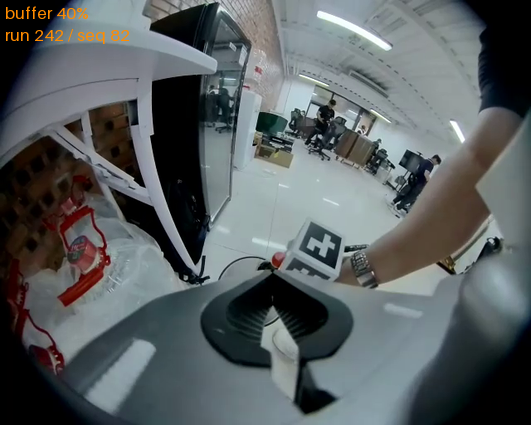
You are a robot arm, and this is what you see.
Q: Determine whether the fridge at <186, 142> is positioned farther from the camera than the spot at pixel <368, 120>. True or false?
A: false
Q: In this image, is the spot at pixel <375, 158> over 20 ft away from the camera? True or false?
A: false
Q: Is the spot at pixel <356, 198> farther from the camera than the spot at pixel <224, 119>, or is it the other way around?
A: My answer is the spot at pixel <356, 198>.
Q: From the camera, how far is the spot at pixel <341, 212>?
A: About 4.6 ft from the camera.
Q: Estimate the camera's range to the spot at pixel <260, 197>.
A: Around 3.8 ft.
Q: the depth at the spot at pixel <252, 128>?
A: Around 4.0 ft.
